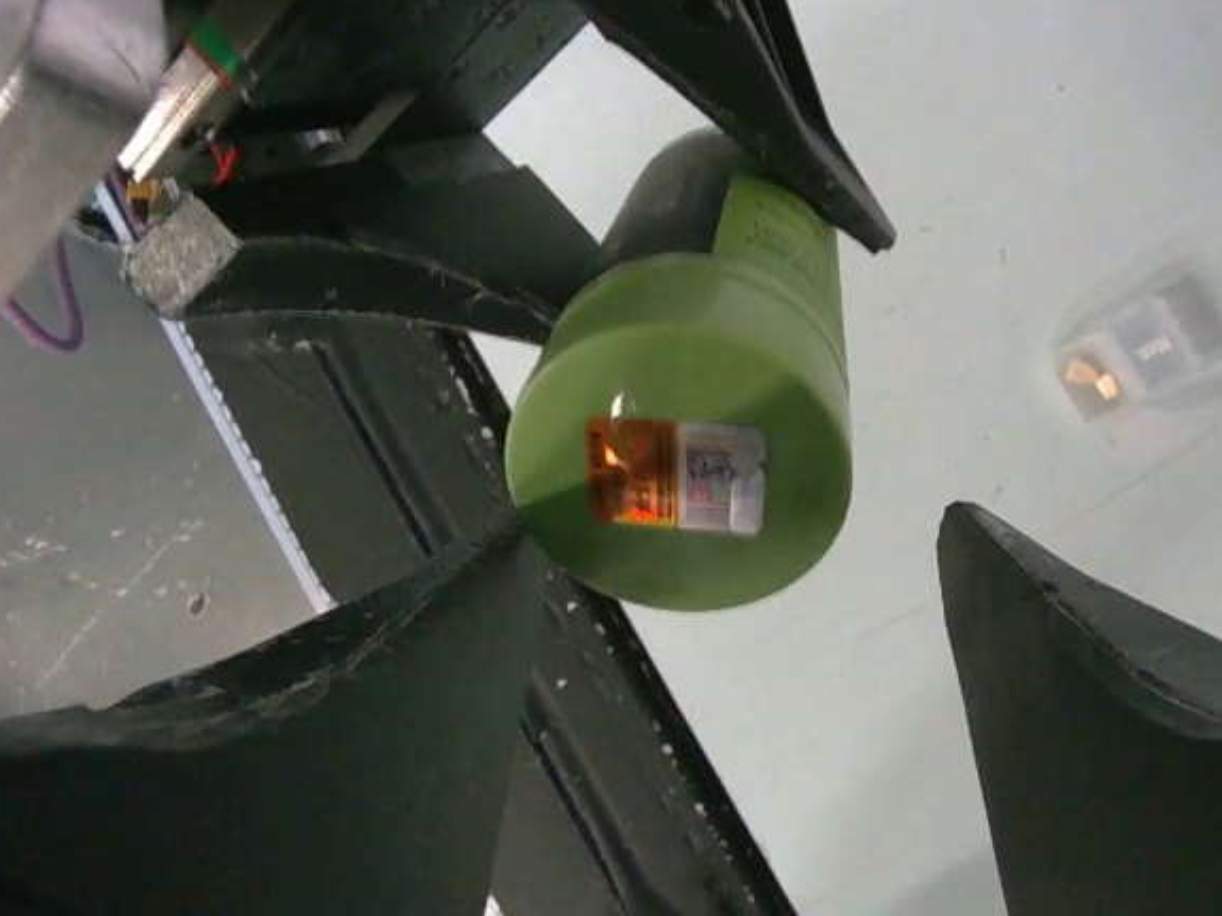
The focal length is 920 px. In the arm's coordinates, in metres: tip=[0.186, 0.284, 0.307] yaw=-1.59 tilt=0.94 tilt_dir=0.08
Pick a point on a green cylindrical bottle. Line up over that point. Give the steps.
Green cylindrical bottle: pixel (679, 436)
Going straight down, the gripper lands at: (741, 514)
Offset right in the picture ≈ -0.004 m
Offset up in the picture ≈ 0.012 m
Picture right, in the arm's axes = (cos(yaw), sin(yaw)) = (cos(-1.59), sin(-1.59)) = (-0.019, -1.000)
Picture up, in the arm's axes = (-sin(yaw), cos(yaw)) = (1.000, -0.019)
Move = offset right * picture right + offset up * picture up = -0.004 * (-0.019, -1.000) + 0.012 * (1.000, -0.019) = (0.012, 0.004) m
Goal = tip + move = (0.186, 0.284) + (0.012, 0.004) = (0.198, 0.288) m
Distance to move = sqrt(0.012^2 + 0.004^2) = 0.013 m
Lined up to begin with (within 0.02 m)? 0.013 < 0.02, so yes
